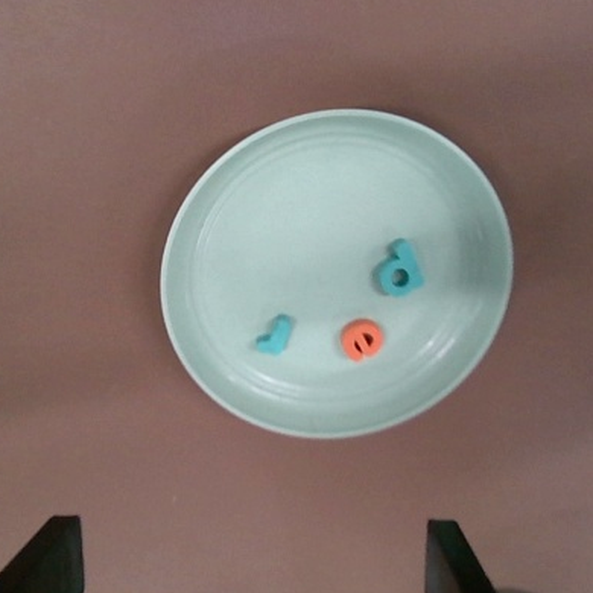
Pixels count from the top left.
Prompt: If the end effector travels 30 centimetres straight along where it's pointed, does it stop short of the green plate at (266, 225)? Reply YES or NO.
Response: NO

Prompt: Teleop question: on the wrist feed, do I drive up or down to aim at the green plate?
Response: Up

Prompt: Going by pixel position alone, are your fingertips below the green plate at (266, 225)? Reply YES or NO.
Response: YES

